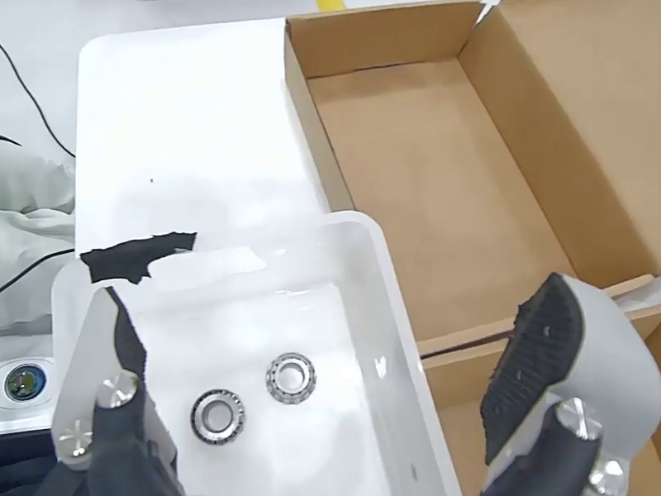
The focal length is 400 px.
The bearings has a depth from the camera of 11.1 inches.
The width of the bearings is 1.5 inches.
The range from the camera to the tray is 11.4 inches.
